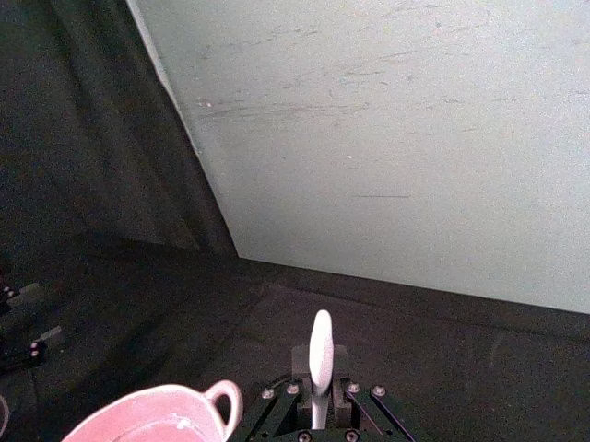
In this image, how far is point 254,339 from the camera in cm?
44.0

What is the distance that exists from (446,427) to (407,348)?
8.4 centimetres

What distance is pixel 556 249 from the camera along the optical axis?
64.5cm

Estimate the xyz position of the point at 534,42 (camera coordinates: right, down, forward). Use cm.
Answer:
(33.3, -24.9, 50.0)

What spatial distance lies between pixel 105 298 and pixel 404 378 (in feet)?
1.586

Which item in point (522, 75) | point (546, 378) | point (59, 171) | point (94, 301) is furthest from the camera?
point (59, 171)

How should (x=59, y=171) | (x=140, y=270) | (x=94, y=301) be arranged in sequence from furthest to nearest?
(x=59, y=171)
(x=140, y=270)
(x=94, y=301)

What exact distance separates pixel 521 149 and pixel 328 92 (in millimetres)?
344

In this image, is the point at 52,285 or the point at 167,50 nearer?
the point at 52,285

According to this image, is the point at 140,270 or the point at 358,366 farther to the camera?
the point at 140,270

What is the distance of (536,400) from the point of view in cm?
30.4

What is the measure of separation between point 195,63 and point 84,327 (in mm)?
576

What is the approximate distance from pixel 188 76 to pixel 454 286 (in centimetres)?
76.2

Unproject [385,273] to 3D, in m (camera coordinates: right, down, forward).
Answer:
(0.220, 0.126, 0.874)

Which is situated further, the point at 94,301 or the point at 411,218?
the point at 411,218

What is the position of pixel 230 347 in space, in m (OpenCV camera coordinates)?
(-0.078, 0.153, 0.439)

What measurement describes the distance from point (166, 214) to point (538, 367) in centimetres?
86.5

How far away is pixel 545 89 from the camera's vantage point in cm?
52.4

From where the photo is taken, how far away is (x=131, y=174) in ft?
2.921

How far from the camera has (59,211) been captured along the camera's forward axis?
2.712 ft

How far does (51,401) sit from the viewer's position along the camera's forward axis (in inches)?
17.28

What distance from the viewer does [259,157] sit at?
856mm

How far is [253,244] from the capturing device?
1052mm
